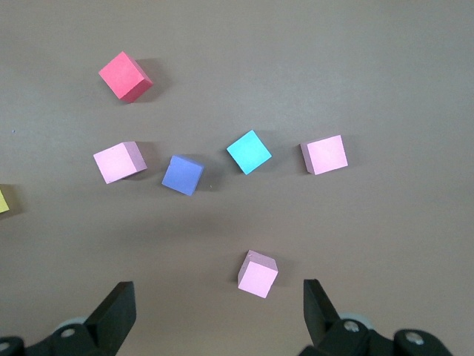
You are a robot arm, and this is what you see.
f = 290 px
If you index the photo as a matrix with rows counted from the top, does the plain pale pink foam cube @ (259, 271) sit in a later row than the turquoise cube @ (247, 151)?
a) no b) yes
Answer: b
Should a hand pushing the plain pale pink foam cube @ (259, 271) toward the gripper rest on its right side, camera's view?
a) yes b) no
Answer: a
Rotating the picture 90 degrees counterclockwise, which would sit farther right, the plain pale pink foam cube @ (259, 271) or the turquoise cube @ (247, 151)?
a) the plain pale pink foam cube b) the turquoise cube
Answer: a
